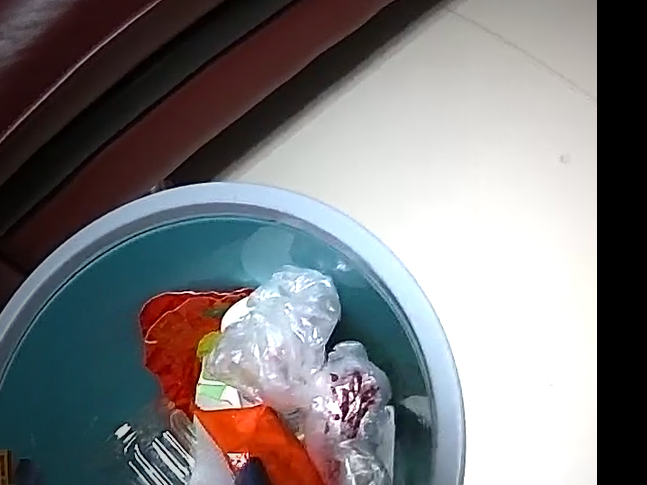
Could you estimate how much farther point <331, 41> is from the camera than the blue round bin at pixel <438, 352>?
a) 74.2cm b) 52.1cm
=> b) 52.1cm
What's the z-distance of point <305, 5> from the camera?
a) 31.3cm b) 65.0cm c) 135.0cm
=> b) 65.0cm
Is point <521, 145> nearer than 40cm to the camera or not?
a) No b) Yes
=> a) No
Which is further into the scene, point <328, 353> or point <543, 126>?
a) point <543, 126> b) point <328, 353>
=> a) point <543, 126>
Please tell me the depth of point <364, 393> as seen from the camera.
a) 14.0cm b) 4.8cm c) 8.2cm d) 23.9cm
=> d) 23.9cm
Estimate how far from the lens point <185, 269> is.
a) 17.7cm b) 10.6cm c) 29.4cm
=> c) 29.4cm
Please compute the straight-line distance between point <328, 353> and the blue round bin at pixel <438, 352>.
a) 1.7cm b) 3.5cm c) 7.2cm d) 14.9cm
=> c) 7.2cm
